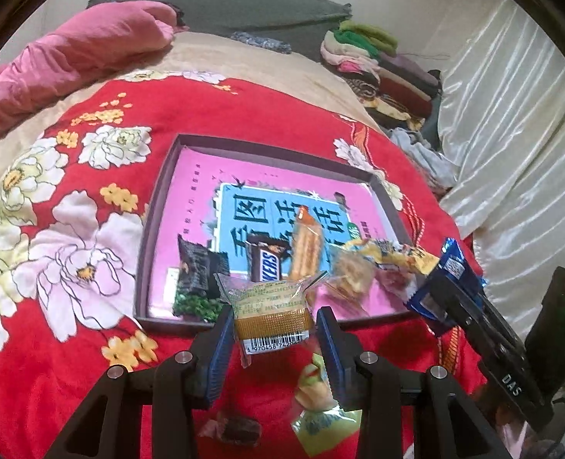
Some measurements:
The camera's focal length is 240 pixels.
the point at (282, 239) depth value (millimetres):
248
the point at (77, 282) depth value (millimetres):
135
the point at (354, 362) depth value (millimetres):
71
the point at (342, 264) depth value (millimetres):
221
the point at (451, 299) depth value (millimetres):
127
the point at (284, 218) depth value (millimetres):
268
